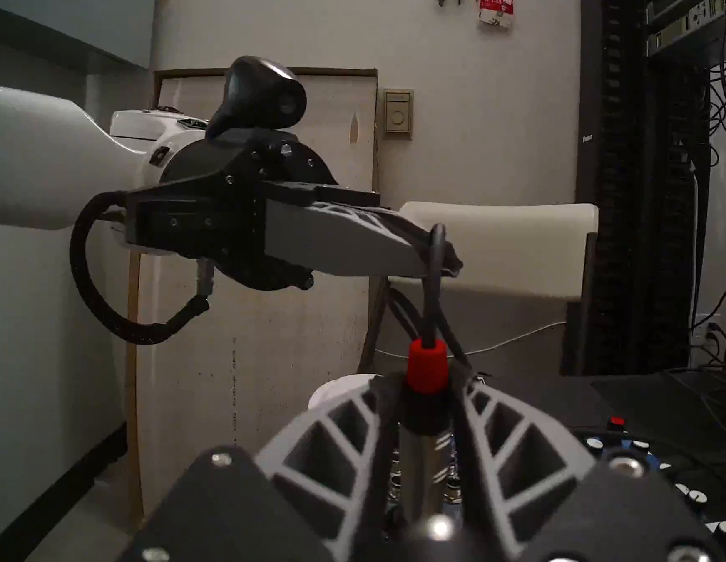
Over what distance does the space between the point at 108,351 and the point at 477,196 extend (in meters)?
1.268

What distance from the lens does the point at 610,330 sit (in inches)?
40.79

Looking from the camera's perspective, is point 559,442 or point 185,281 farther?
point 185,281

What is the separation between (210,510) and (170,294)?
1.108m

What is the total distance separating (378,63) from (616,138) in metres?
0.682

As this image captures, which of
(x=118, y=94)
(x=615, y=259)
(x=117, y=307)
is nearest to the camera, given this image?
(x=615, y=259)

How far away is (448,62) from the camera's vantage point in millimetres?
1081

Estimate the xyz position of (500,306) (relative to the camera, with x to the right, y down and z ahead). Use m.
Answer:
(0.409, 0.076, 1.187)

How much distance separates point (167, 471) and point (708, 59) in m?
1.750

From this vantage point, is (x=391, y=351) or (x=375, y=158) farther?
(x=391, y=351)

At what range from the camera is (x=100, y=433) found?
4.180 feet

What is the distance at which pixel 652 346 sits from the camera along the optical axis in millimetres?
1015

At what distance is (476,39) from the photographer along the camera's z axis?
3.486ft

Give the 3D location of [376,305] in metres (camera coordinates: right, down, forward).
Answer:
(0.028, 0.057, 0.954)

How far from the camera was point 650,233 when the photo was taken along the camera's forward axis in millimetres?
963

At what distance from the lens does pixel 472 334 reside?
1210 mm

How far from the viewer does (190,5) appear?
1.098 m

